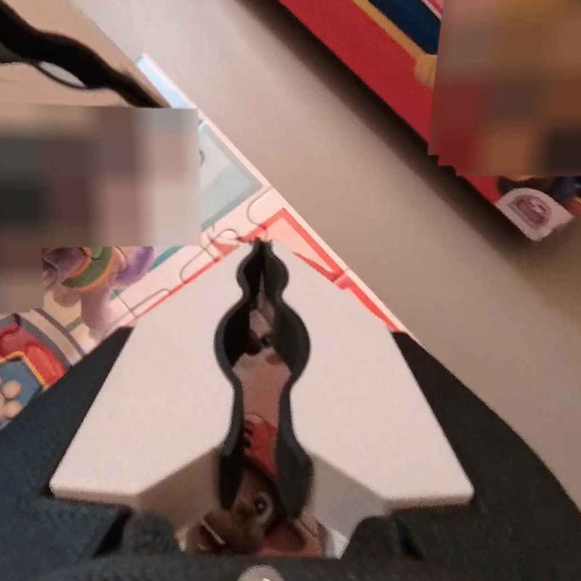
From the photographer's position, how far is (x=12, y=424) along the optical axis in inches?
2.81

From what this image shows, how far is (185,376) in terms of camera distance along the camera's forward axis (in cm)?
8.2

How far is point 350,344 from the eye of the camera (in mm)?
92

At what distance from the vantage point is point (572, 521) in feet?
0.209

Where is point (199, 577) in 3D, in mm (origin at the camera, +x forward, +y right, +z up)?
(51, -11, -33)

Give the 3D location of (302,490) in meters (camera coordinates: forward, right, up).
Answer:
(0.075, 0.002, -0.033)

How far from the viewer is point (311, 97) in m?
0.167

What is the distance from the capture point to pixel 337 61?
0.169 meters

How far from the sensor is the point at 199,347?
8.9 cm

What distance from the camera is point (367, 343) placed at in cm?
9.2

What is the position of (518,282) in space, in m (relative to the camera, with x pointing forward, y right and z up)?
(0.154, 0.075, 0.003)

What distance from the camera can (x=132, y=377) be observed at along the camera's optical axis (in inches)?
3.22
